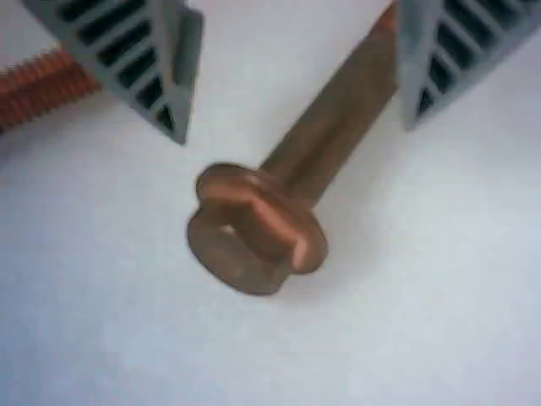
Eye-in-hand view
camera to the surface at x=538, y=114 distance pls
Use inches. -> 5.9 in.
